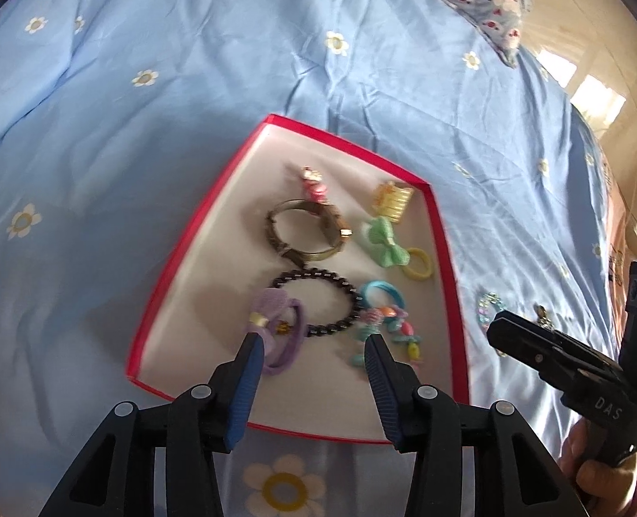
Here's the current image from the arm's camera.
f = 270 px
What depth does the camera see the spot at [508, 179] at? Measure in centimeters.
about 49.4 cm
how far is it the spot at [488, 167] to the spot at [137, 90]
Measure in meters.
about 0.678 m
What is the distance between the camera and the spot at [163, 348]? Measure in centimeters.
about 13.1 cm
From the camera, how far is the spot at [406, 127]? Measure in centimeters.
about 44.3 cm
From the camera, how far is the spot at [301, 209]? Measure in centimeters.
about 23.3 cm
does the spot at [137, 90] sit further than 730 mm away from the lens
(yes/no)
no
